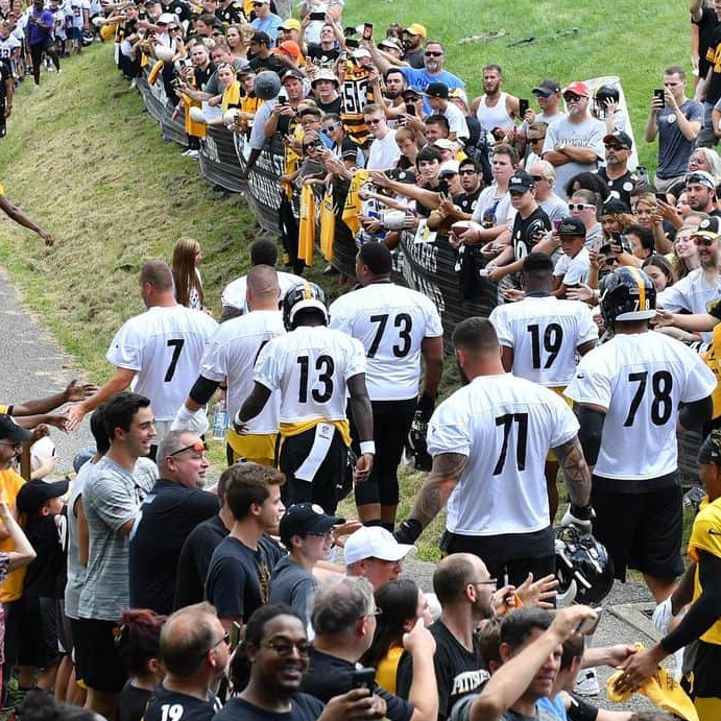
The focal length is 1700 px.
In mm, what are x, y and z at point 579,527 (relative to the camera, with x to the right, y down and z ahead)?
(1102, 840, 8550)

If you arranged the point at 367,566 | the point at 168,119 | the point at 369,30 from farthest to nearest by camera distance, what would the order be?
the point at 168,119 → the point at 369,30 → the point at 367,566

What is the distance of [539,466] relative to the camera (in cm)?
835

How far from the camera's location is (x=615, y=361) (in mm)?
8808

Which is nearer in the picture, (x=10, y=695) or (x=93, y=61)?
(x=10, y=695)

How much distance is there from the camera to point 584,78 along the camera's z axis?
24670 mm

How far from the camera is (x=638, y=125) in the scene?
22.1 metres

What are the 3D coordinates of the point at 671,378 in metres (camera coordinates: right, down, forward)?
(1.61, 0.09, 8.85)

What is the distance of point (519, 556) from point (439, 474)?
60 centimetres

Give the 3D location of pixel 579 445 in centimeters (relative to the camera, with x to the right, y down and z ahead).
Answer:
(109, 42, 846)

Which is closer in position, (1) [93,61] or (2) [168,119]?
(2) [168,119]

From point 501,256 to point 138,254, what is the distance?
9.83 m

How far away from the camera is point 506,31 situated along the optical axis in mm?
28998

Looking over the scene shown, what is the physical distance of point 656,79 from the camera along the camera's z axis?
2429cm

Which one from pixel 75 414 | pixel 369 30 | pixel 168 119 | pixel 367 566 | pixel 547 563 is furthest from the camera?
pixel 168 119

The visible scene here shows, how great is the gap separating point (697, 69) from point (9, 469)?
12.1 metres

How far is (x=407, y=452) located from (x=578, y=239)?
214 centimetres

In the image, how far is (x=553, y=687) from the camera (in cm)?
545

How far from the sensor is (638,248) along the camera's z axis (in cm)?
1142

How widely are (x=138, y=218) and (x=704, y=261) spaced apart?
13.3 meters

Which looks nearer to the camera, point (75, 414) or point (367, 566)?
point (367, 566)

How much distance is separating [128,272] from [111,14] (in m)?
12.6

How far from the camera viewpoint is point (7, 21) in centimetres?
3597
